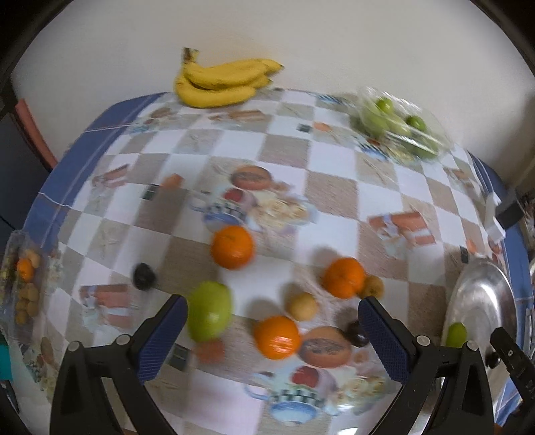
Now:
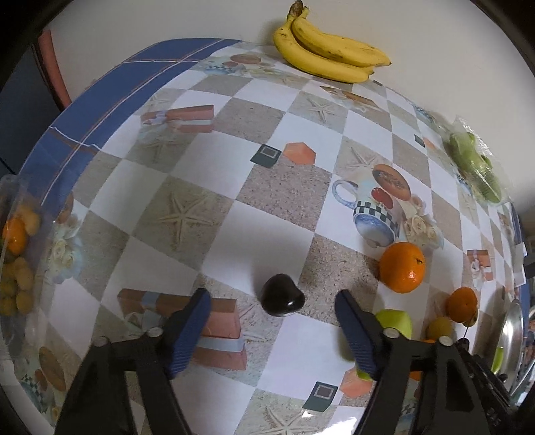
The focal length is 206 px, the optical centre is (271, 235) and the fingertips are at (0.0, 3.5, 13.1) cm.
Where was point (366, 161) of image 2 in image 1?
[224, 169]
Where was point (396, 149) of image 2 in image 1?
[264, 147]
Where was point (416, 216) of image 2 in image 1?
[272, 200]
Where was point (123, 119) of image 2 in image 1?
[82, 184]
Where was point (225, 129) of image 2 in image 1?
[131, 180]
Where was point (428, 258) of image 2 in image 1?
[287, 237]
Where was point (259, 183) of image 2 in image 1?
[144, 211]
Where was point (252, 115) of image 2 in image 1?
[148, 163]
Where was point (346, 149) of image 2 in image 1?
[208, 166]
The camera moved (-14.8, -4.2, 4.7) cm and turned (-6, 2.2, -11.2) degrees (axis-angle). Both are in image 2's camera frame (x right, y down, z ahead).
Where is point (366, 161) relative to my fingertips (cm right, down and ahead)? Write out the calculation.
Same point in image 1: (224, 169)
Lens distortion: too large to triangulate
Depth ≈ 18.9 cm
Right of the camera ≈ 10.0 cm
Down from the camera ≈ -7.8 cm
From the fingertips = (right, down, depth) - fingertips = (10.0, -7.8, 18.9) - (0.0, 3.5, 13.1) = (10.0, -11.3, 5.8) cm
Would the fingertips close on that exact spot? no
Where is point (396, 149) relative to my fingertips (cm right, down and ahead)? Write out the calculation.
Same point in image 1: (264, 147)
Lens distortion: too large to triangulate
Depth ≈ 20.7 cm
Right of the camera ≈ 15.7 cm
Down from the camera ≈ -10.8 cm
From the fingertips = (right, down, depth) - fingertips = (15.7, -10.8, 20.7) - (0.0, 3.5, 13.1) = (15.7, -14.3, 7.6) cm
Would the fingertips close on that exact spot? no
